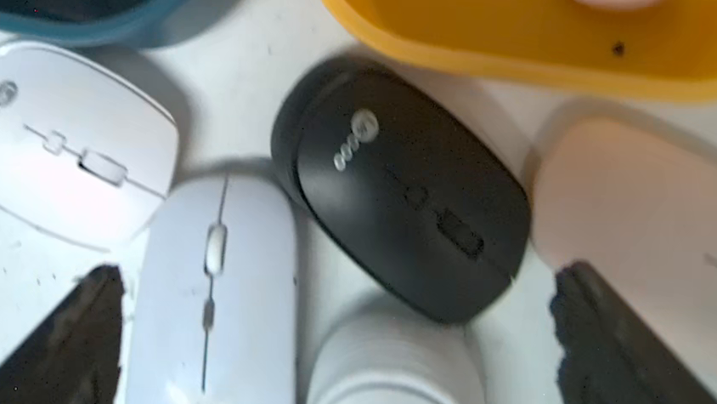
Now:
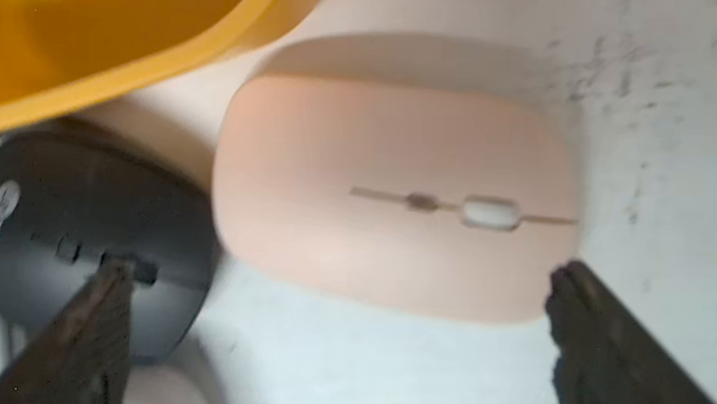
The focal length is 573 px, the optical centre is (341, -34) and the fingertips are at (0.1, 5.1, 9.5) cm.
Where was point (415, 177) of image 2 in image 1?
out of view
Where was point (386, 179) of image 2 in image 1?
out of view
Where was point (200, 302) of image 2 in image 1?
[501, 290]
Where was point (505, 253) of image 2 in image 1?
out of view
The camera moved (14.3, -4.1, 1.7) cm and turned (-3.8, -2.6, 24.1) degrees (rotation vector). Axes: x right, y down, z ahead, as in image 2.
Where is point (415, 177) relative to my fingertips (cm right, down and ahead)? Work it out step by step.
Match in image 1: out of view, so can't triangulate
Depth by eye ≈ 15.9 cm
Right of the camera ≈ 2.1 cm
Down from the camera ≈ 5.4 cm
From the fingertips = (right, down, depth) − fingertips = (2.1, 5.4, 15.9) − (0.1, 5.1, 9.5) = (2.0, 0.3, 6.4) cm
Between the fingers? no
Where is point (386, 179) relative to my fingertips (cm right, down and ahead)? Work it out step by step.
Match in image 1: out of view, so can't triangulate
Depth by eye ≈ 16.0 cm
Right of the camera ≈ 1.3 cm
Down from the camera ≈ 5.5 cm
From the fingertips = (right, down, depth) − fingertips = (1.3, 5.5, 16.0) − (0.1, 5.1, 9.5) = (1.2, 0.4, 6.5) cm
Between the fingers? no
